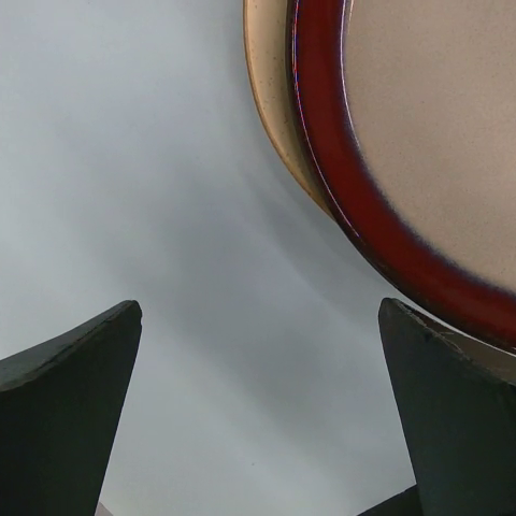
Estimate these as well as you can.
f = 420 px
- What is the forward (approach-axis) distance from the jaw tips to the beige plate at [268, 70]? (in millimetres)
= 69
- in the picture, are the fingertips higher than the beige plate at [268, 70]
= No.
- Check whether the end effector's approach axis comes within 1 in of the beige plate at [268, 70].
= No.
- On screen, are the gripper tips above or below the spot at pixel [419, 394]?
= Above.
